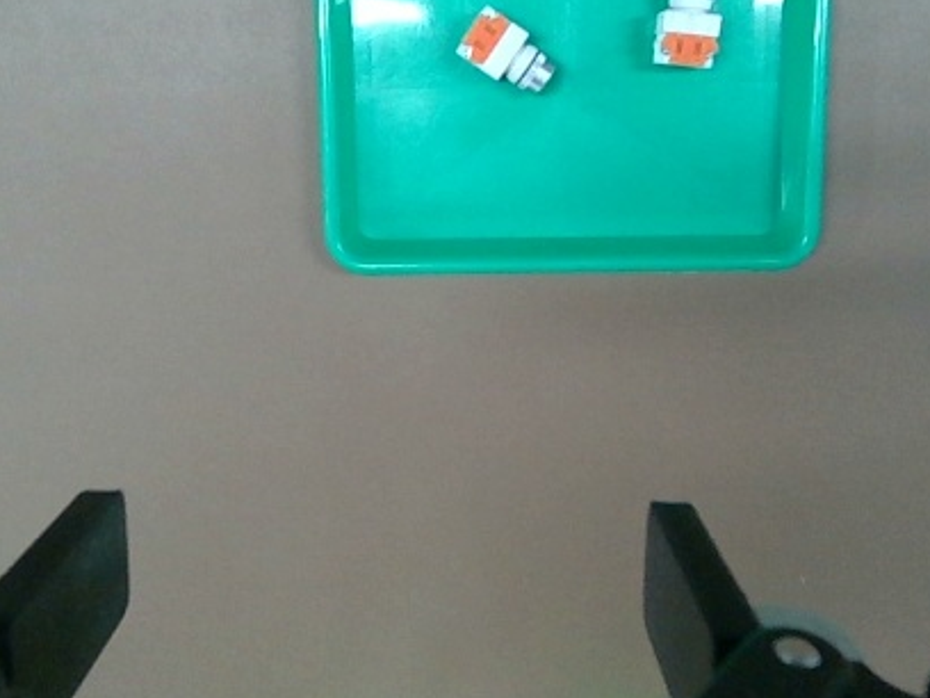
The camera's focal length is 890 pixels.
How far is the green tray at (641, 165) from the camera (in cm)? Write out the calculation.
Real span ≈ 33.3 cm
Edges: (321, 87), (824, 75)
Span in pixels = √((824 - 321)² + (87 - 75)²) = 503 px
Depth = focal length · real span / span in pixels = 890 · 33.3 / 503 = 58.9 cm
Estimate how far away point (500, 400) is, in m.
0.655
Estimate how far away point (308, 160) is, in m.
0.629
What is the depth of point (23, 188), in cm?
64.0
